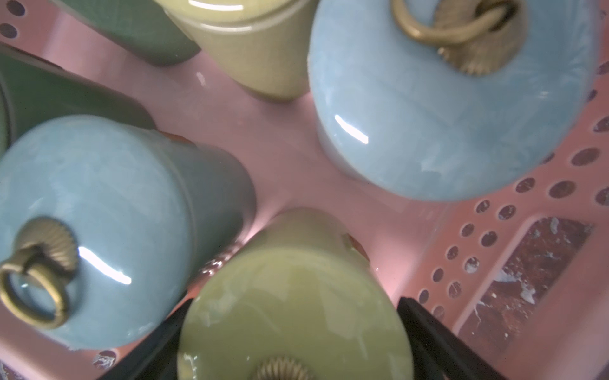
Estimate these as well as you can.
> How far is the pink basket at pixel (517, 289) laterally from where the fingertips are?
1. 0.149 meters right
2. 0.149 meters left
1
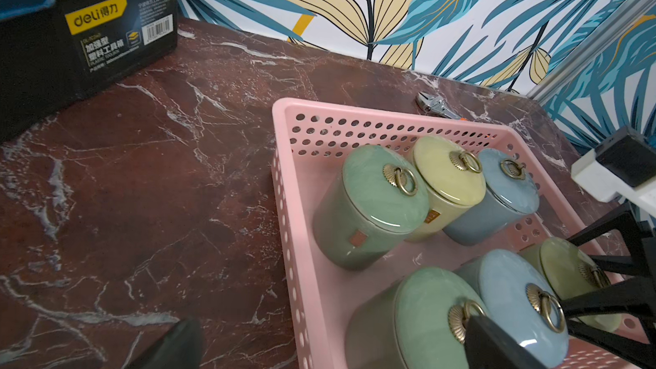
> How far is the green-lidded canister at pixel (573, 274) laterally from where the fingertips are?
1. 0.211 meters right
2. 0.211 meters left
1
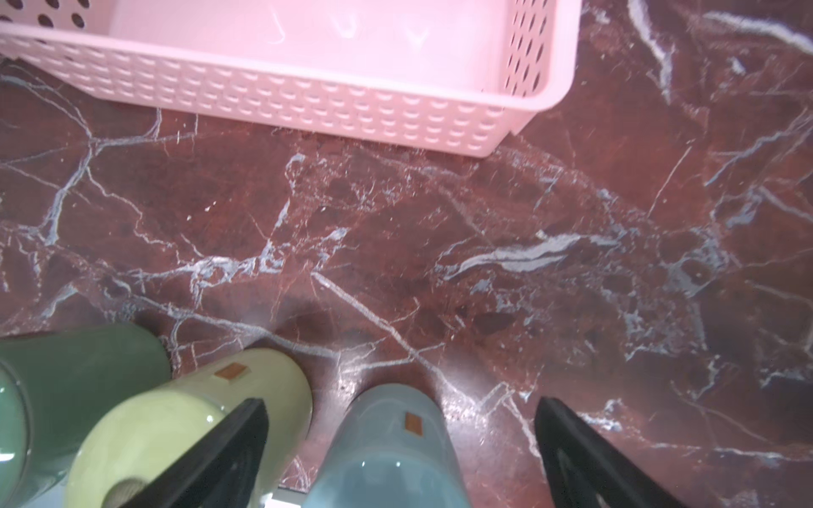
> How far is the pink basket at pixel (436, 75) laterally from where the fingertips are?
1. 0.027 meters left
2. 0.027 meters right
2
